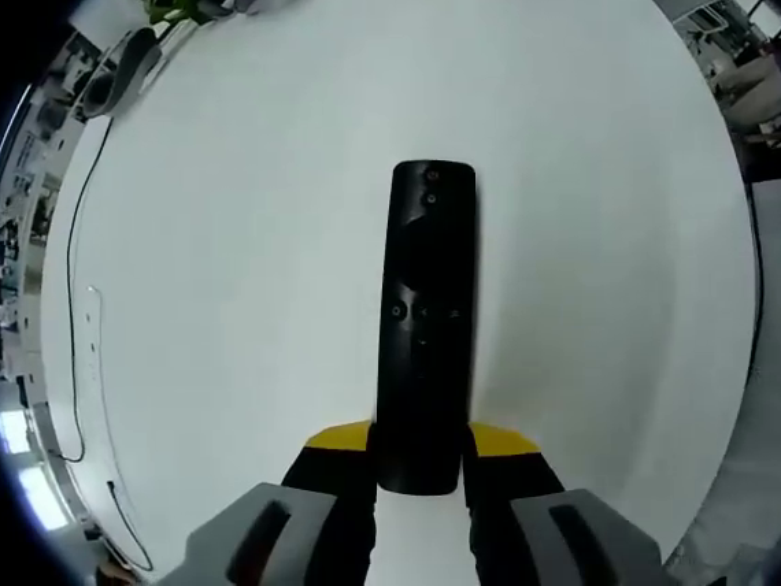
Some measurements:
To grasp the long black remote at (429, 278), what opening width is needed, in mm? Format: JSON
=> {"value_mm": 36}
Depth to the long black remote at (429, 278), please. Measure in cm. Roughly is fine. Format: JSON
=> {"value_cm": 11}
